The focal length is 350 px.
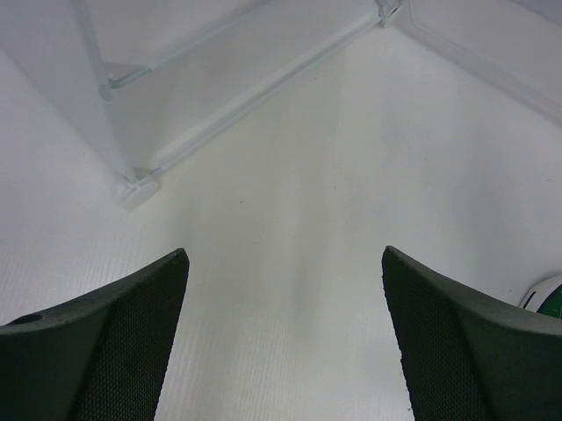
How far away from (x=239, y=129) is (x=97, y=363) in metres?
0.310

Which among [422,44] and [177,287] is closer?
[177,287]

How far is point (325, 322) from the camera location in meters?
0.347

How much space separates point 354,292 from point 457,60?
15.24 inches

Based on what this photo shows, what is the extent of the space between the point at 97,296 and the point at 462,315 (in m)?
0.095

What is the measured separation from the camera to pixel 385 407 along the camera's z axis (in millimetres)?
347

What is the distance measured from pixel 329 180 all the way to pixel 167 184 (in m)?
0.173

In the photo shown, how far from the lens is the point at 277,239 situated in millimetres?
350

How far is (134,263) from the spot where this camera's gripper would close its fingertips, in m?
0.203

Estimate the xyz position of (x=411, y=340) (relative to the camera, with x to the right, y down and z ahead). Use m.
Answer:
(0.042, 0.043, 0.113)

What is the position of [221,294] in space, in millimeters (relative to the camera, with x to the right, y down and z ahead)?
(-60, 76, 320)

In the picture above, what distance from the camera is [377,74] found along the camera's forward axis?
0.447 metres

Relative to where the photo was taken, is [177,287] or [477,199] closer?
[177,287]

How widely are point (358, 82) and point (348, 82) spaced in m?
0.016

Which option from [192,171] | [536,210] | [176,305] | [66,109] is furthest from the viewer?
[536,210]

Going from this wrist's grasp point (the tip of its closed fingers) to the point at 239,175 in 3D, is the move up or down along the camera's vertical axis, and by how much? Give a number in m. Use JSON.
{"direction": "up", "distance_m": 0.056}

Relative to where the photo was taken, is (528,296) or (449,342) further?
(528,296)

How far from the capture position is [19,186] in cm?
28.6

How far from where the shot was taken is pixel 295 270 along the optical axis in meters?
0.349

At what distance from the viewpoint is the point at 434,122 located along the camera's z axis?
462 mm

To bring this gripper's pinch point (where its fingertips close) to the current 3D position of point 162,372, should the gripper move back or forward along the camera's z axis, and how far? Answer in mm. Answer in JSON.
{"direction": "back", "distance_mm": 32}

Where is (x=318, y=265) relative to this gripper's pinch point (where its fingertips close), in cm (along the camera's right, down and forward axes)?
(3.5, 3.7, 20.9)

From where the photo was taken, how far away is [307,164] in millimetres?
382

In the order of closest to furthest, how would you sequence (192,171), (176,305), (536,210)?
(176,305)
(192,171)
(536,210)

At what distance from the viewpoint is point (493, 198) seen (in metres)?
0.467

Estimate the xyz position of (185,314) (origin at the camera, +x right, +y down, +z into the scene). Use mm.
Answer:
(-89, 91, 305)
